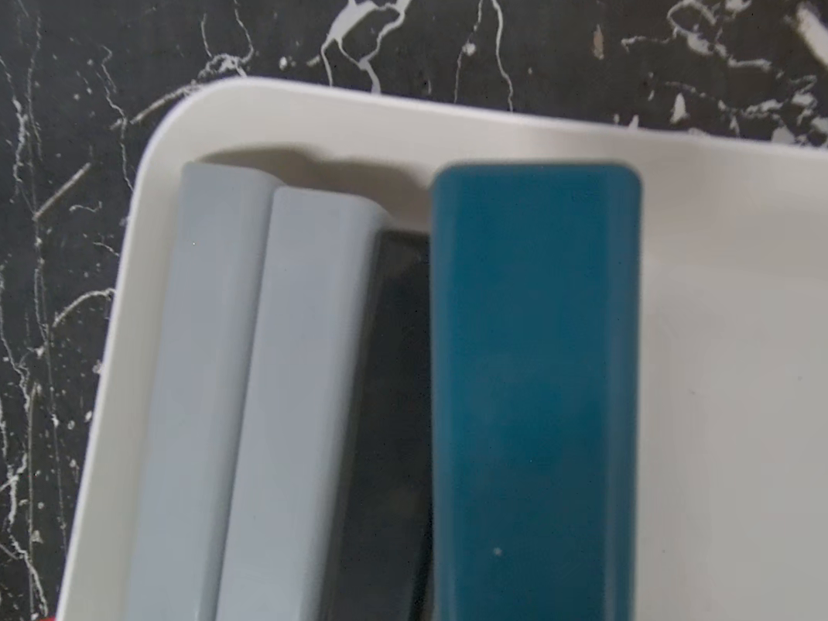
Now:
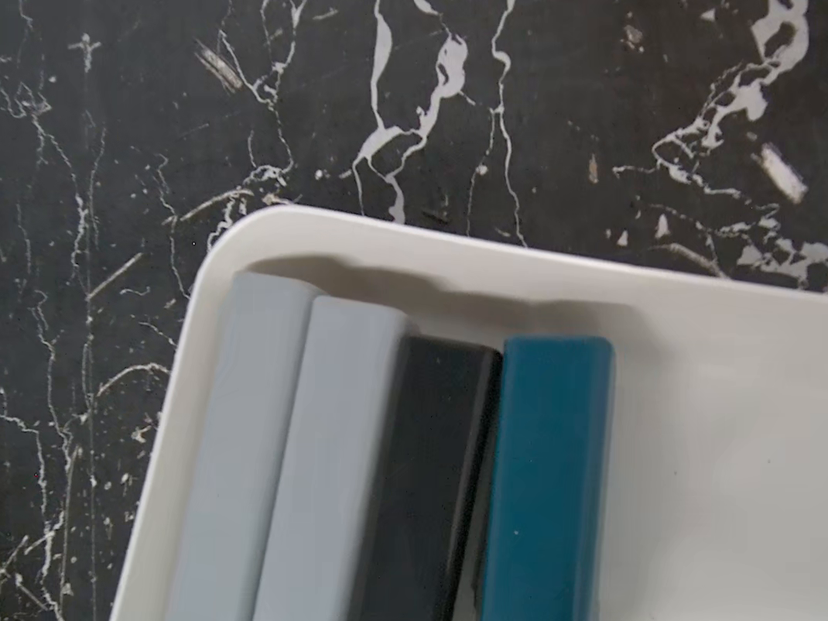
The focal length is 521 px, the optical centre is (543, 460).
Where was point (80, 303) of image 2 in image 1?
[27, 222]
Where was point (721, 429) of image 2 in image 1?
[745, 343]
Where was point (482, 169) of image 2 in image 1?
[469, 48]
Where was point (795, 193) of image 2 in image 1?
out of view
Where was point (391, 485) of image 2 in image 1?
[370, 405]
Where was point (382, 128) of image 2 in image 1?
[353, 3]
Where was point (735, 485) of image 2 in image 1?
[760, 405]
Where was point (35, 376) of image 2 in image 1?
out of view
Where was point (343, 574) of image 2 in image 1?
[321, 508]
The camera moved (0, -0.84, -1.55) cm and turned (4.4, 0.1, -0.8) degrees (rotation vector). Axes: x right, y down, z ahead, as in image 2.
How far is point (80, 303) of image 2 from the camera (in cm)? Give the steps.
Same point in image 1: (27, 222)
Lens distortion: small, but non-square pixels can throw off triangulation
Depth by eye ≈ 20.2 cm
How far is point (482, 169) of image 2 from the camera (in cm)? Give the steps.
Same point in image 1: (469, 48)
Lens distortion: small, but non-square pixels can throw off triangulation
Depth by eye ≈ 17.2 cm
